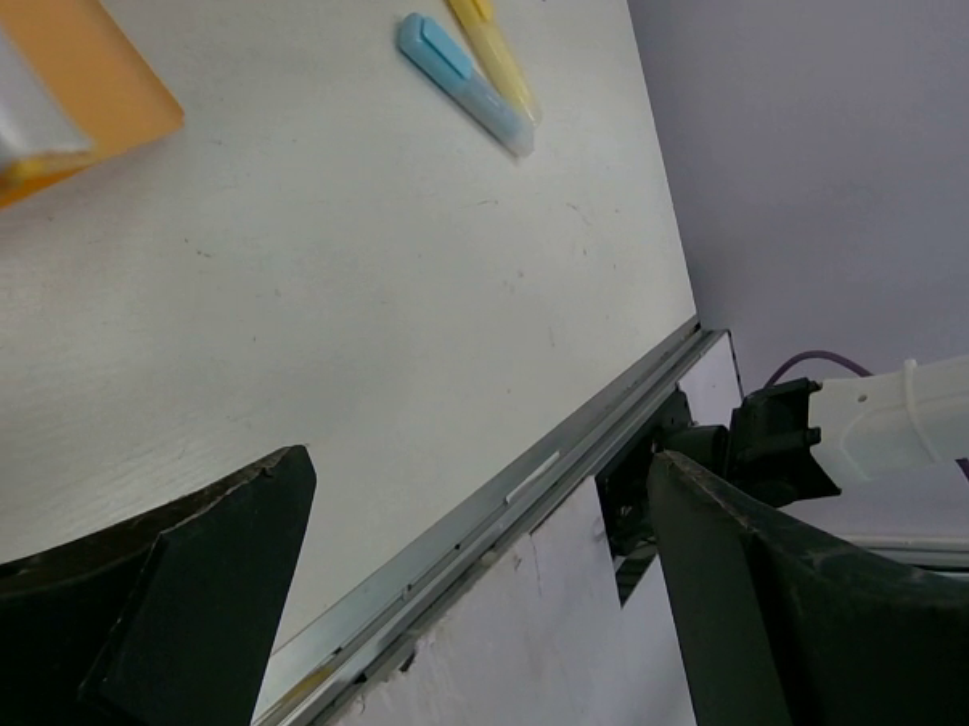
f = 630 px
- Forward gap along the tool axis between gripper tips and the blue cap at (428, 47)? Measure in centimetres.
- That'd be 28.0 centimetres.
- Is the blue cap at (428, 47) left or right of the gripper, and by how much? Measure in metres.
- Probably 0.036 metres left.
